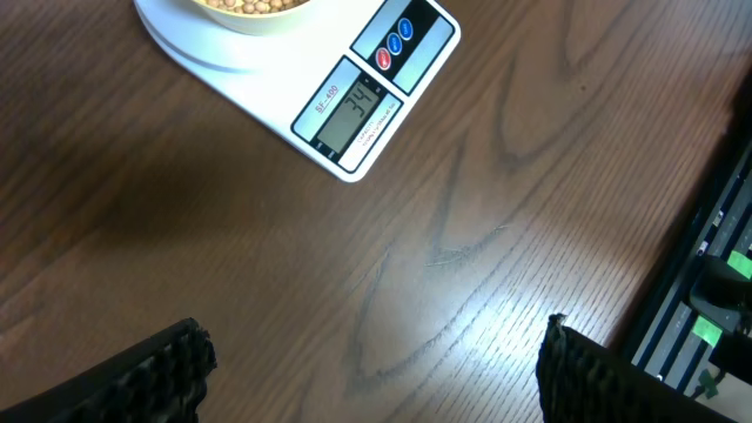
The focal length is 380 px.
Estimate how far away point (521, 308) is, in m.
0.305
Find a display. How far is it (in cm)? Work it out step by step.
Position in the image: (358, 103)
Endpoints: (328, 146), (368, 90)
Span in pixels = sqrt((368 - 328)^2 + (146 - 90)^2) = 69 px
True span: about 5.1 cm
Depth = focal length * true span / span in pixels = 380 * 5.1 / 69 = 28.1 cm
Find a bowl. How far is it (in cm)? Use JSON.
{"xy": [270, 24], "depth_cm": 22.2}
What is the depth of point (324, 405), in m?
0.281
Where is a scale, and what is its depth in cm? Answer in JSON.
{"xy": [330, 80], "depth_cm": 27.1}
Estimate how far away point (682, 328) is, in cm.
30.2
